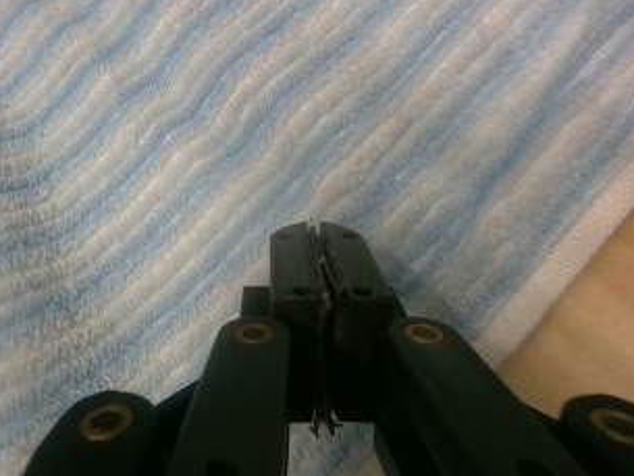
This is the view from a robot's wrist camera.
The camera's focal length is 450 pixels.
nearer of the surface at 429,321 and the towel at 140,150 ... The surface at 429,321
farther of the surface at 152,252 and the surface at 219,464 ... The surface at 152,252
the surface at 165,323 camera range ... 0.121m
